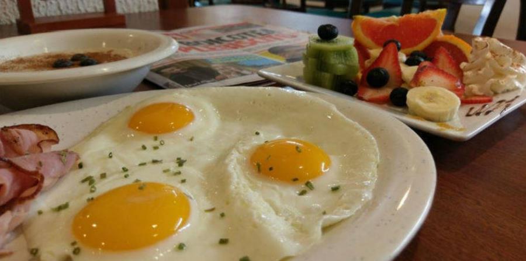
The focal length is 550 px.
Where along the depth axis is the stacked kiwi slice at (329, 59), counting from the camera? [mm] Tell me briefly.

The stacked kiwi slice at (329, 59) sits 506 millimeters from the camera.

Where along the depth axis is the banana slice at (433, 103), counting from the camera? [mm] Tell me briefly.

The banana slice at (433, 103) sits 451 millimeters from the camera.

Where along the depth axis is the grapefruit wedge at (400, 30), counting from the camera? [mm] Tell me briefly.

The grapefruit wedge at (400, 30) sits 593 millimeters from the camera.

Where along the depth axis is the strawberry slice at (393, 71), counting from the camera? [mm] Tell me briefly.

The strawberry slice at (393, 71) sits 514 millimeters from the camera.

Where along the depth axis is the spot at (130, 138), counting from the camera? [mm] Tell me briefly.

The spot at (130, 138) sits 398 millimeters from the camera.

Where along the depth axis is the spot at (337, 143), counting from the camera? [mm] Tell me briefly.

The spot at (337, 143) sits 387 millimeters from the camera.

